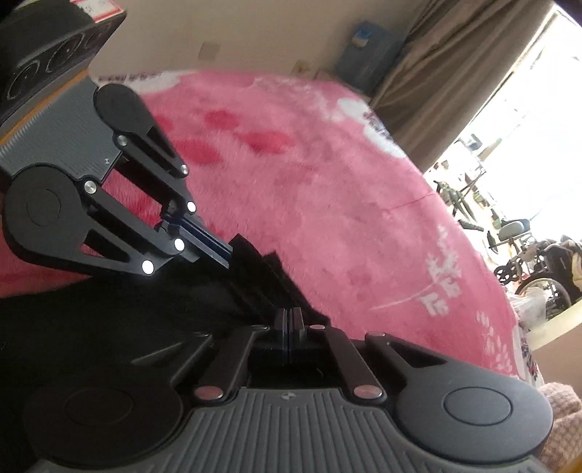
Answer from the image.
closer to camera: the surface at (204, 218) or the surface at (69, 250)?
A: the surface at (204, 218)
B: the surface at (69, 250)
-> B: the surface at (69, 250)
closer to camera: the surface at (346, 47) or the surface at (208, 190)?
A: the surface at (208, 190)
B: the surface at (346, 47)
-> A: the surface at (208, 190)
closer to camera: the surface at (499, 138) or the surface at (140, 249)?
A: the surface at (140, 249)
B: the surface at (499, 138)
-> A: the surface at (140, 249)
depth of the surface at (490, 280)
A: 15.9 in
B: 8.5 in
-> A: 15.9 in
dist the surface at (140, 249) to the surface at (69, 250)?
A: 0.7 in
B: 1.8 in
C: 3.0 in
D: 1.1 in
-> B: 1.8 in
